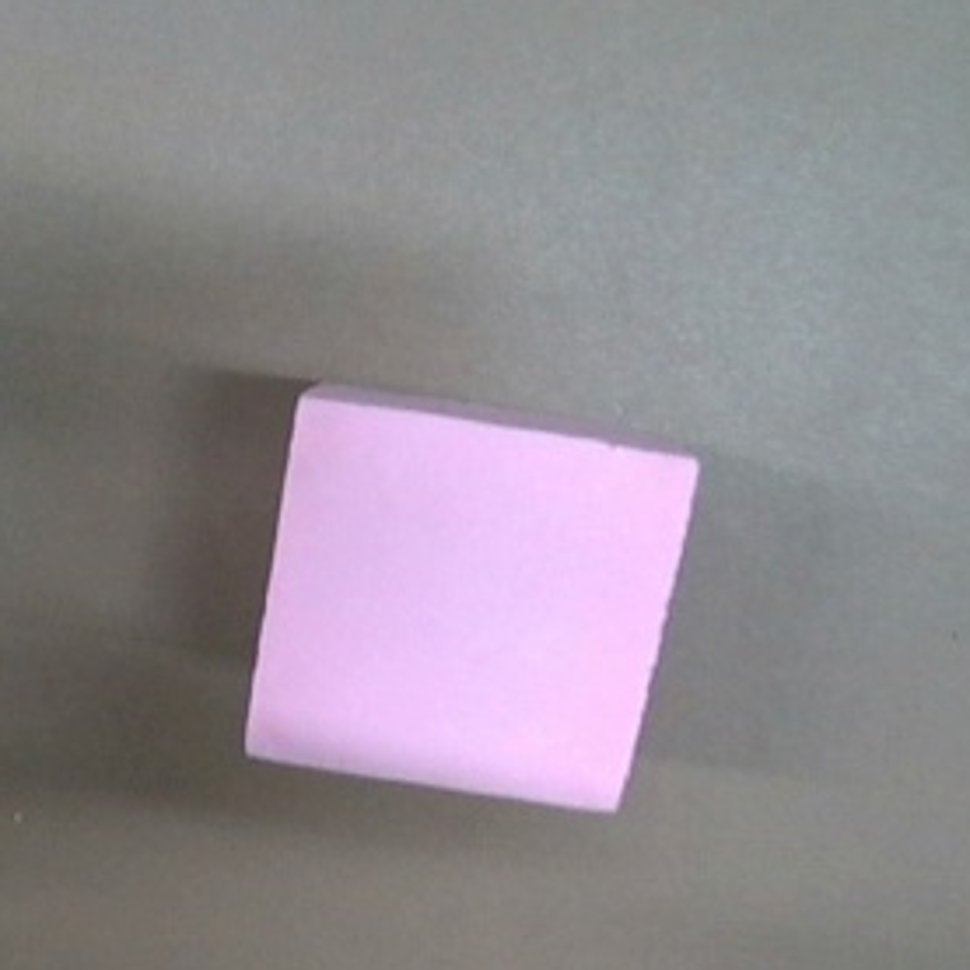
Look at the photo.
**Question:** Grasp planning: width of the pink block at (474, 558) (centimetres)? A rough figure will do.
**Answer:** ~6 cm

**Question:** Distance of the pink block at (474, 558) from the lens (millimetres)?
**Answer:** ~213 mm

